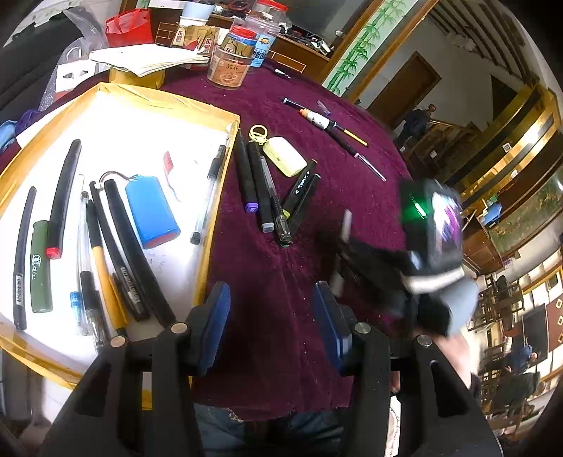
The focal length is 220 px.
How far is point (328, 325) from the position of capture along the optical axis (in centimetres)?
8.4

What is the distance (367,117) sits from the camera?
2.349 ft

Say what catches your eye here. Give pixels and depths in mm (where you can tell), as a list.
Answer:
- silver pen (347, 225)
- glue tube (315, 119): 428 mm
- blue battery pack (151, 210): 162 mm
- gold-rimmed tray (218, 116): 254 mm

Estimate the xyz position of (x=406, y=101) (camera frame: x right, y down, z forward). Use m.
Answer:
(3.023, -2.898, 3.512)

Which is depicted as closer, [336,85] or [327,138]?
[327,138]

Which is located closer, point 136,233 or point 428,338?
point 428,338

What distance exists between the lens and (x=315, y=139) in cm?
40.5

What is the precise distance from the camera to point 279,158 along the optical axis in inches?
11.11

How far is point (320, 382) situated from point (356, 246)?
0.14m

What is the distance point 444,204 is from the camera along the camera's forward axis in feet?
0.42

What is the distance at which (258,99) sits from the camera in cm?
39.8

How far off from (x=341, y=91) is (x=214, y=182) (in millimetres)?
1478

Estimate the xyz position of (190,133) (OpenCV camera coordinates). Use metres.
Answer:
(-0.106, -0.131, 0.254)

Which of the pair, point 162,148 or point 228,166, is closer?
point 162,148

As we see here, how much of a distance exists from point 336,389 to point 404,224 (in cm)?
17.2

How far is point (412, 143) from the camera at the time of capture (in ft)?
8.87

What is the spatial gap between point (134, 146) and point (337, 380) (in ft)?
1.11

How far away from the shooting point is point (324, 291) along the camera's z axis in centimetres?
10.5
